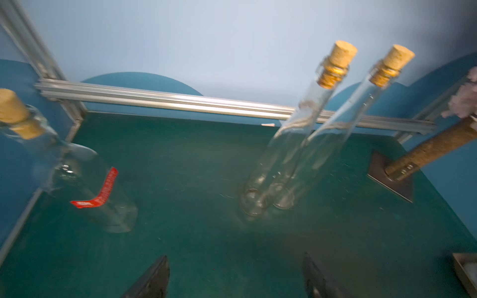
The photo places the cork at <337, 62> at a depth of 16.2 centimeters.
Looking through the camera, the red label at <100, 200> is about 22.6 centimeters away.
To grasp the cork at <337, 62>, the gripper must open about 2.4 centimeters.
